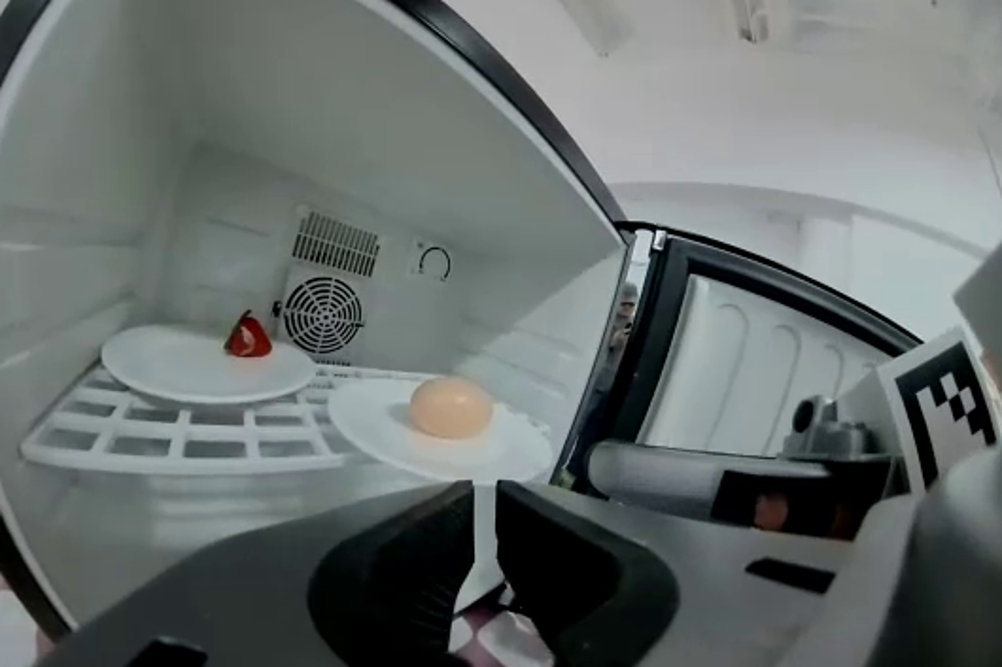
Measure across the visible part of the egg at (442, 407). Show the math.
Physical size ≈ 5.1 cm
Opposite edges: (409, 403), (491, 414)
Apparent size = √((491 - 409)² + (414 - 403)²) = 83 px
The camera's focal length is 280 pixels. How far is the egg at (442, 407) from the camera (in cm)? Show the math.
Depth = focal length × physical size / apparent size = 280 × 5.1 / 83 = 17.2 cm
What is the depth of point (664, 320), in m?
0.221
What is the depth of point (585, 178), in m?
0.175
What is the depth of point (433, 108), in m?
0.121
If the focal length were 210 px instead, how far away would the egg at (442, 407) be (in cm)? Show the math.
Depth = focal length × physical size / apparent size = 210 × 5.1 / 83 = 12.9 cm
